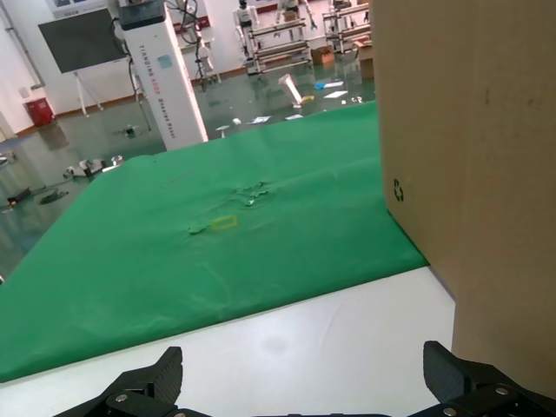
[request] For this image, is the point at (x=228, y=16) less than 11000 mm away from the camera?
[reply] Yes.
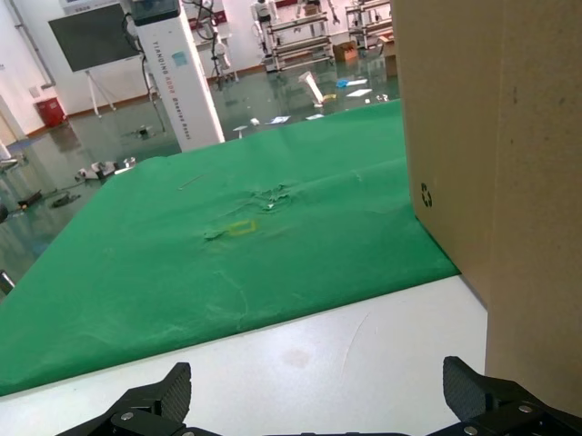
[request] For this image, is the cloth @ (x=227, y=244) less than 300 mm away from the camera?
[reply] No.
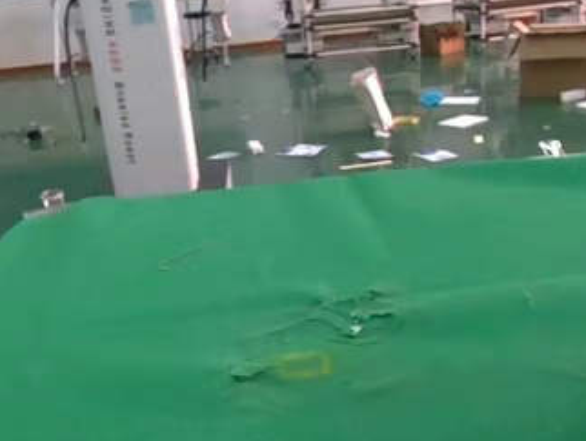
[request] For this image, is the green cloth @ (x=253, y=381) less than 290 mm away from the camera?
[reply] No.
